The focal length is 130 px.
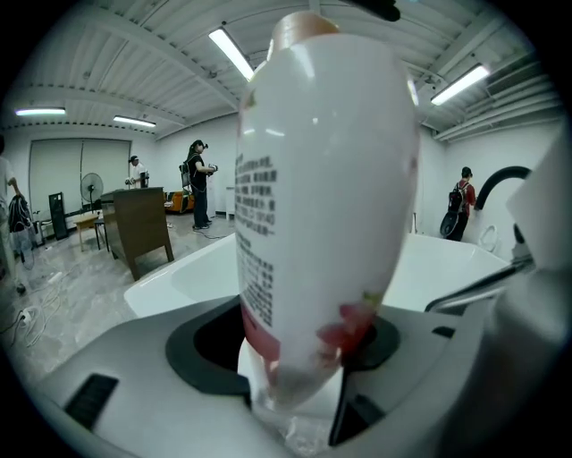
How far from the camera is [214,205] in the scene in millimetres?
3298

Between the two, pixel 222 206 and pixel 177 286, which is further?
pixel 222 206

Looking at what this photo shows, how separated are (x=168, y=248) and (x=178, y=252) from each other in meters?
0.319

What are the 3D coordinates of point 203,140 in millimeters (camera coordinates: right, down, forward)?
(-2369, -2570, 3157)

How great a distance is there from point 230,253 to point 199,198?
241.9 cm

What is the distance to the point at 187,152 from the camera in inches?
130.74

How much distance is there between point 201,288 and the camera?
0.229 metres

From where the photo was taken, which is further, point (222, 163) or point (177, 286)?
point (222, 163)

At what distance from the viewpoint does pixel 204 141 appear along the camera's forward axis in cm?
315.9

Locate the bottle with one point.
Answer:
[323,170]

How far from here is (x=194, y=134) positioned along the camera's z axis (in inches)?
124.25

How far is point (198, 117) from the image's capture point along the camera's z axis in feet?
9.337

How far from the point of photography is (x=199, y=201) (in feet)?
7.295

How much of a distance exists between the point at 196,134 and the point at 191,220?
2.709 meters

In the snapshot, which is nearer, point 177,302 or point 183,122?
point 177,302

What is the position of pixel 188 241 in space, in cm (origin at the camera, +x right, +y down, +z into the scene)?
(-141.8, 18.7, 172.9)

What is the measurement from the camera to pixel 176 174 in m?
3.551

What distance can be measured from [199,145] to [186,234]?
1648 millimetres
